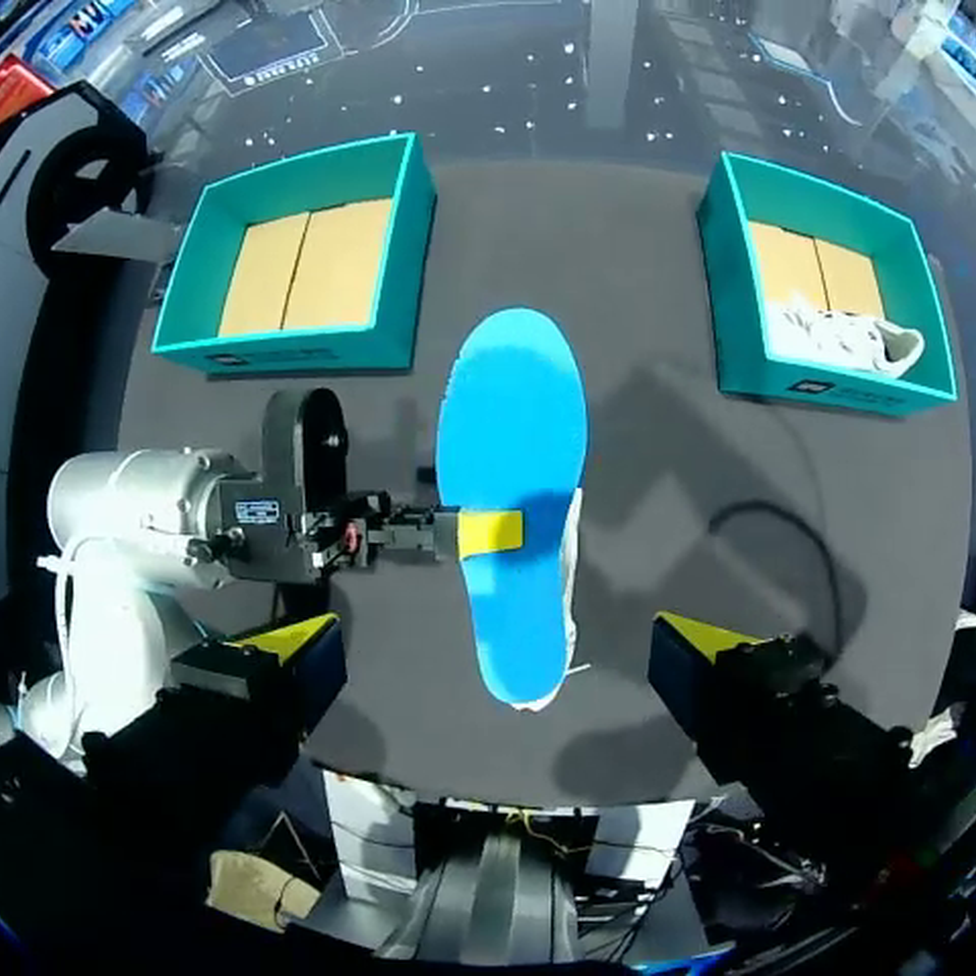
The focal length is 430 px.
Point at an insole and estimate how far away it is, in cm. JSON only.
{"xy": [513, 421], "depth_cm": 25.0}
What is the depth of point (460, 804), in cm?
71.9
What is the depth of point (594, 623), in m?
0.505
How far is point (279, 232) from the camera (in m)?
0.587
